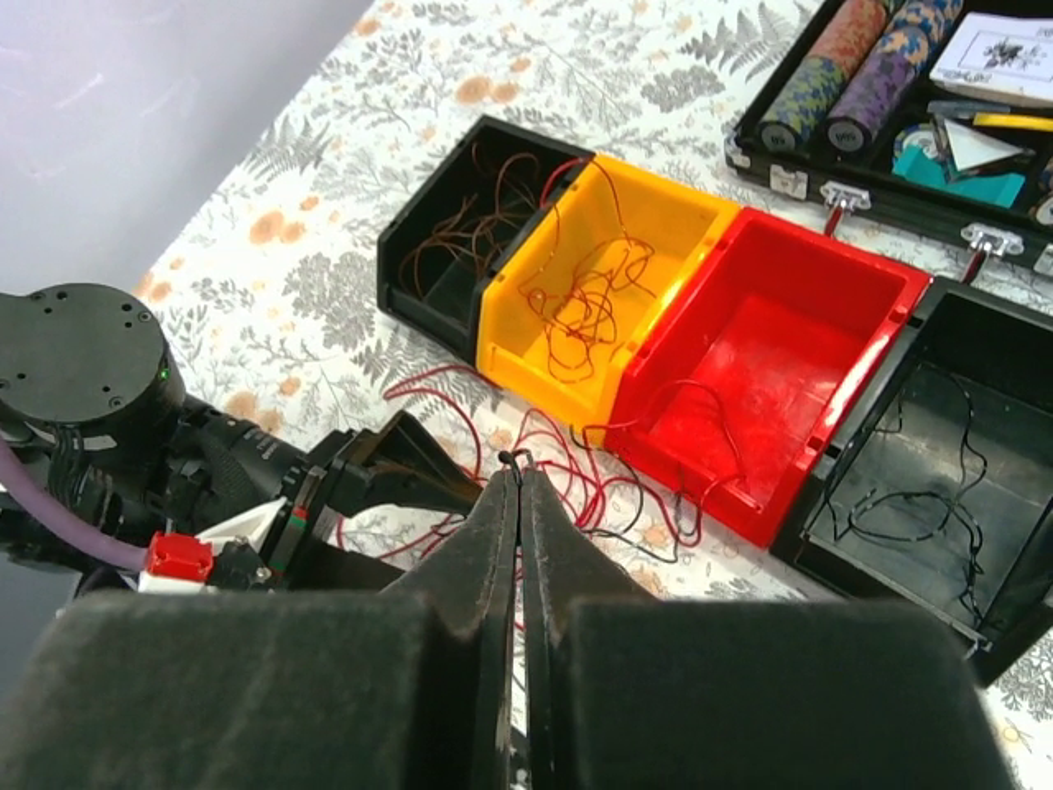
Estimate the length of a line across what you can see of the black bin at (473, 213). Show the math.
True span ~ 17.8 cm
Edge pixels: (412, 326), (522, 131)
Span in the image = sqrt((522 - 412)**2 + (326 - 131)**2) = 224 px
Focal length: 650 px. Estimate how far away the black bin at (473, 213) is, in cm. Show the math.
Distance from the camera = focal length * true span / span in the image = 650 * 17.8 / 224 = 51.7 cm
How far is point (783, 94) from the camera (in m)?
0.489
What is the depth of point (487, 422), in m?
0.506
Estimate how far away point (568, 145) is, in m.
0.493
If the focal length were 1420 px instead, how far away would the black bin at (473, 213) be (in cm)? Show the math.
Distance from the camera = focal length * true span / span in the image = 1420 * 17.8 / 224 = 112.8 cm
